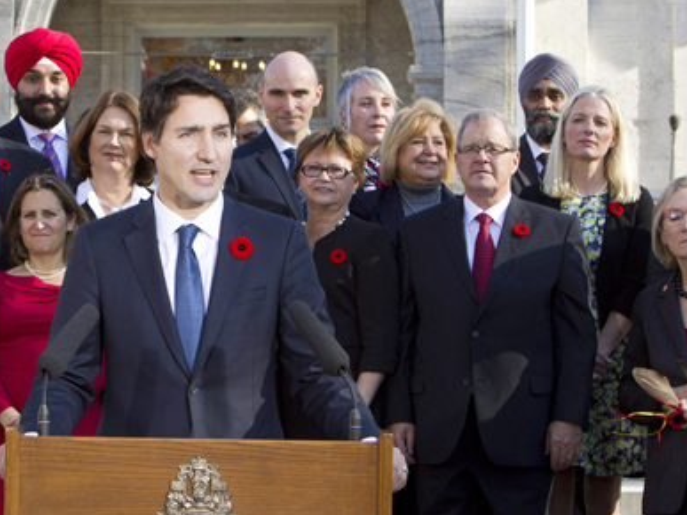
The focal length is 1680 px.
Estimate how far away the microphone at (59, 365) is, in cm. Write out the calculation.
Opposite edges: (94, 305), (37, 434)
Physical size across the view ≈ 36.0 cm
Size in pixels = √((94 − 37)² + (434 − 305)²) = 141 px
Depth = focal length × physical size ÷ size in pixels = 1680 × 36.0 ÷ 141 = 428.9 cm
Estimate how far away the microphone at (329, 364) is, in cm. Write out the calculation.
Opposite edges: (292, 301), (360, 439)
Physical size across the view ≈ 38.6 cm
Size in pixels = √((360 − 292)² + (439 − 301)²) = 154 px
Depth = focal length × physical size ÷ size in pixels = 1680 × 38.6 ÷ 154 = 421.1 cm
